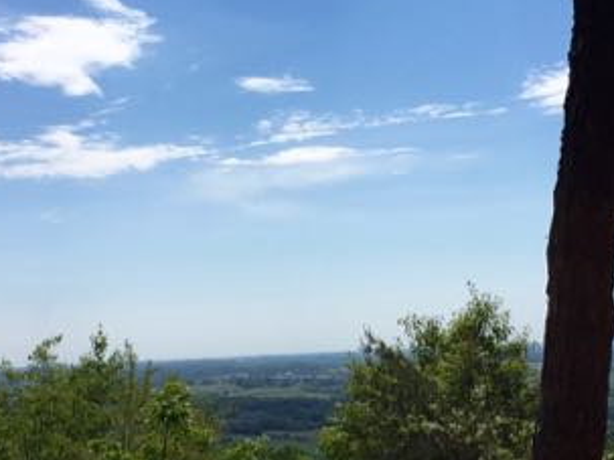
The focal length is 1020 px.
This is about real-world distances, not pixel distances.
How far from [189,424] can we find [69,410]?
3655mm

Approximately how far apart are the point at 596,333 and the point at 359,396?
21.8m

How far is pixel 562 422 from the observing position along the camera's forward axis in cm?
407

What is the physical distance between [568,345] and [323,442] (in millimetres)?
23088

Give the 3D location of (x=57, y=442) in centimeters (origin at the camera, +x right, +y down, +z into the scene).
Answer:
(-434, 373, 1774)

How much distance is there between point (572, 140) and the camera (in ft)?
13.9

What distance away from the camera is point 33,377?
2183 cm

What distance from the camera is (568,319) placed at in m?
4.11

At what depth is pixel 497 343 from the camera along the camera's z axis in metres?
24.6

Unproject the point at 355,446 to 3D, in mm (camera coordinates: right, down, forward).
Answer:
(1232, 5468, 25265)

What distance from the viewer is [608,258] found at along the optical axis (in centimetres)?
415

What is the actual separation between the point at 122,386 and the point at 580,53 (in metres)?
22.6

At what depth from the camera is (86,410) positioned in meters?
19.8

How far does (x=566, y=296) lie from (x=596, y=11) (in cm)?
120

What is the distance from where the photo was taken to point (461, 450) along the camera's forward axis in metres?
21.9

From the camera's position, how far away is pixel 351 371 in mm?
25895

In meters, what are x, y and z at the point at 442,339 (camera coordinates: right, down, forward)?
(3.58, 2.89, 26.49)
